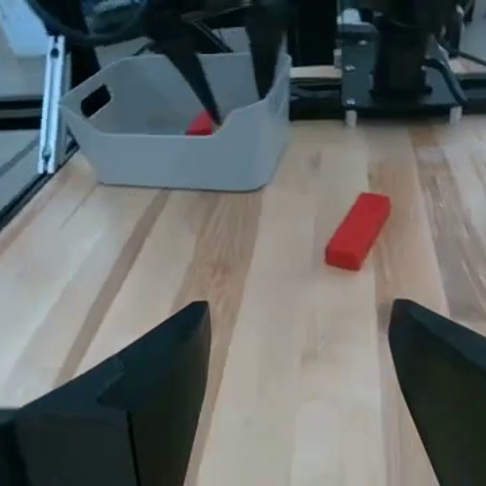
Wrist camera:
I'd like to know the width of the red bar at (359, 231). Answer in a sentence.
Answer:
The true width of the red bar at (359, 231) is 27 millimeters.
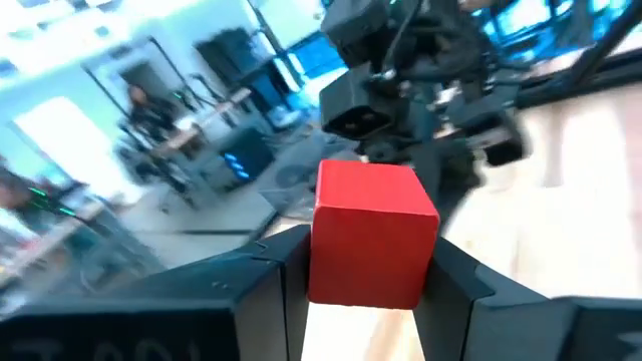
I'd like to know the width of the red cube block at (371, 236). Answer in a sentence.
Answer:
The true width of the red cube block at (371, 236) is 31 millimeters.
